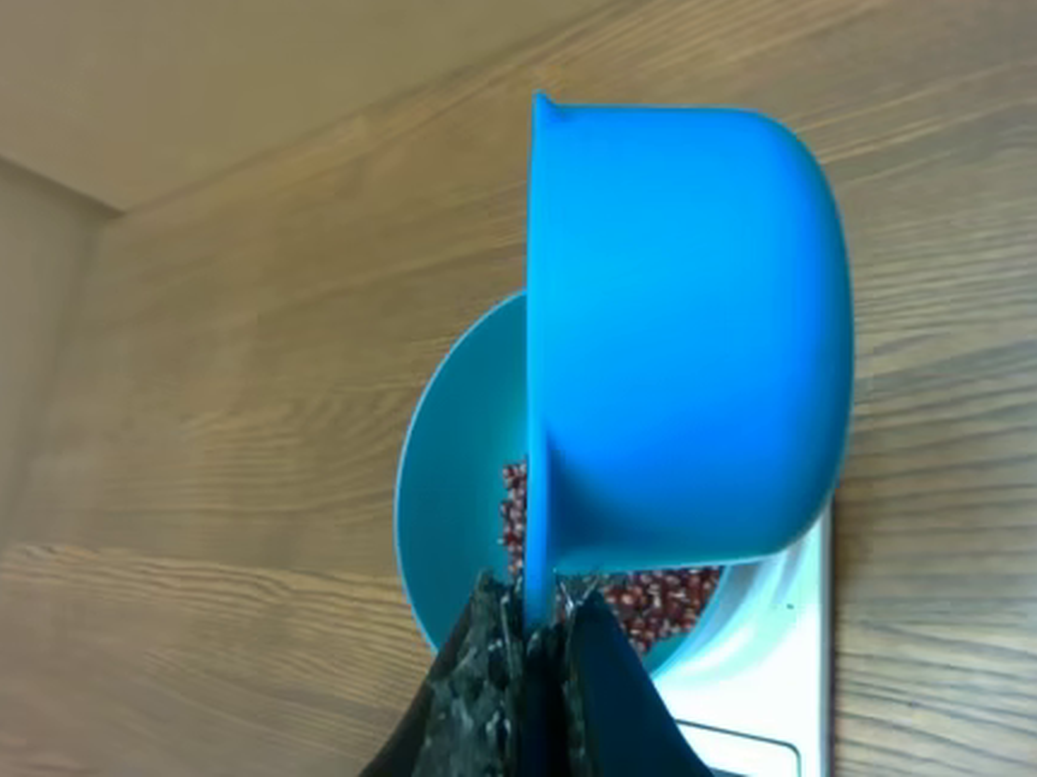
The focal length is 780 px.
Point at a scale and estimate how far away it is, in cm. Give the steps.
Position in the image: (744, 681)
Endpoints: (684, 642), (828, 642)
Apparent span = 828 - 684 = 144 px
Real span ≈ 5.6 cm
Distance = focal length × real span / apparent span = 780 × 5.6 / 144 = 30.3 cm
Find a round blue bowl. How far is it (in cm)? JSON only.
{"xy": [465, 439], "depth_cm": 36.8}
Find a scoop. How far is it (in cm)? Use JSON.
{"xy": [691, 316], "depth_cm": 10.4}
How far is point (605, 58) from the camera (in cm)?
50.7
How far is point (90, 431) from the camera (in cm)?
78.2
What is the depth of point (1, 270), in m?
0.849
